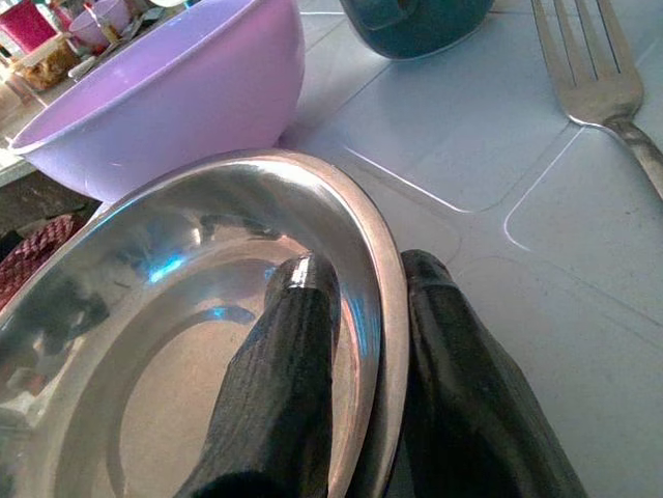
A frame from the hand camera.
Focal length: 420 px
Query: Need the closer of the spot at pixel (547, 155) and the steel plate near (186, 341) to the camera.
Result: spot at pixel (547, 155)
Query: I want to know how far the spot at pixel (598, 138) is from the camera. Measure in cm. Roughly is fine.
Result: 12
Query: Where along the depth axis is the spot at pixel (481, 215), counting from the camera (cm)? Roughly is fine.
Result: 12
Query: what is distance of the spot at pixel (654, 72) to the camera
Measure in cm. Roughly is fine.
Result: 12
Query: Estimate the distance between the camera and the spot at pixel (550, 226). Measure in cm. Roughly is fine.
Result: 11
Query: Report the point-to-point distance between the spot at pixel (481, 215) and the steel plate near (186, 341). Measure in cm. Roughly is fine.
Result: 11
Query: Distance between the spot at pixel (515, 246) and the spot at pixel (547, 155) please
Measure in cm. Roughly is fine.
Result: 4
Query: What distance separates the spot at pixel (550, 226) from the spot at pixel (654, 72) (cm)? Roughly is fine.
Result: 6
